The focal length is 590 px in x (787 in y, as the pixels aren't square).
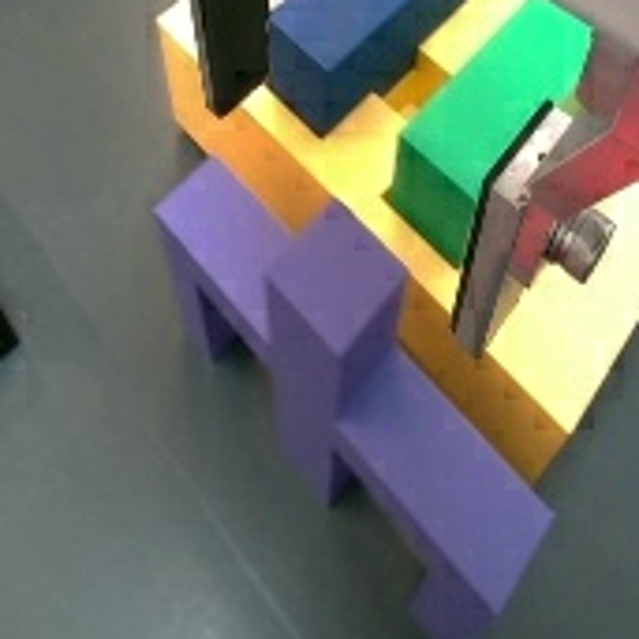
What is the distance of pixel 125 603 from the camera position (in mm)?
225

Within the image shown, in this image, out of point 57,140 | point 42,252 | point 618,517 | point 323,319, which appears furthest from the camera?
point 57,140

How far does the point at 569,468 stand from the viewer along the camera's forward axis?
0.252 m

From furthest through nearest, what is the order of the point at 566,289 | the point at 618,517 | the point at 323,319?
the point at 618,517 > the point at 566,289 > the point at 323,319

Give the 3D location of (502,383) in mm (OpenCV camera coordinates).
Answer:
(67, 17, 214)

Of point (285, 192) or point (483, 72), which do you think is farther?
point (285, 192)

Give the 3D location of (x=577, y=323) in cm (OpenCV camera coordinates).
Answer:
(9.6, 0.1, 21.7)

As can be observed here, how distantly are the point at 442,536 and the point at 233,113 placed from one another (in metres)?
0.170

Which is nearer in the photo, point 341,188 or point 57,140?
point 341,188

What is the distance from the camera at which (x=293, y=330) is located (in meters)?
0.173

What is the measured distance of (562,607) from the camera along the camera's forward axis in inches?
9.02

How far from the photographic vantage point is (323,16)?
24.1cm

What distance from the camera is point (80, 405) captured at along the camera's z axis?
257 millimetres

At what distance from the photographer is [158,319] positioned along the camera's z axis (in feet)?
0.903

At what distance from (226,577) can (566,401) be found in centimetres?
13.7

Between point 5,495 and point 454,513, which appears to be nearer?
point 454,513

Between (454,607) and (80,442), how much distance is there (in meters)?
0.162

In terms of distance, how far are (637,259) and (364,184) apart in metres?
0.110

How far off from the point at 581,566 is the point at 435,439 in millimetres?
98

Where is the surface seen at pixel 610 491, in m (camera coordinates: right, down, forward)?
(0.124, 0.055, 0.248)

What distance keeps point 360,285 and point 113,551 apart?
0.138 metres

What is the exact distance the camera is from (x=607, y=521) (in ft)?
0.798

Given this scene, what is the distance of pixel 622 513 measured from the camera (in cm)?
24.5
